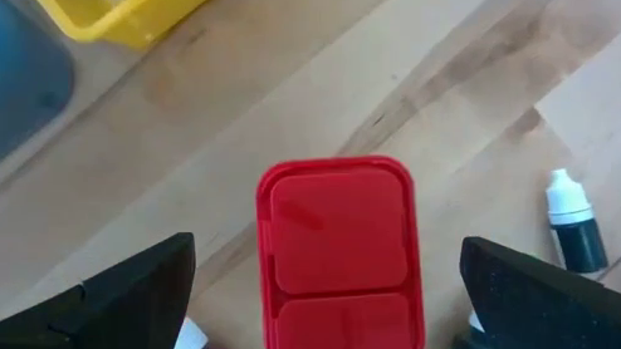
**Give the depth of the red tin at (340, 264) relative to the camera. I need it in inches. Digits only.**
4.6

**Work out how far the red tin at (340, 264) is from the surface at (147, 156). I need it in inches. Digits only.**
4.8

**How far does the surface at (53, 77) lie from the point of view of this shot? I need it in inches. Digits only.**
6.7

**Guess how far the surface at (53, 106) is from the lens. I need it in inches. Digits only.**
7.2

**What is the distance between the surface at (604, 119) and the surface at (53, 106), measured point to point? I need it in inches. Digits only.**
10.5

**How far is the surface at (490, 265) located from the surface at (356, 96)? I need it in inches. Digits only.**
4.9

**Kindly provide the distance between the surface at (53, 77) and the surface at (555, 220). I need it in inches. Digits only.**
9.3

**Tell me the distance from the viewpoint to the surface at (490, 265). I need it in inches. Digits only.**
3.7

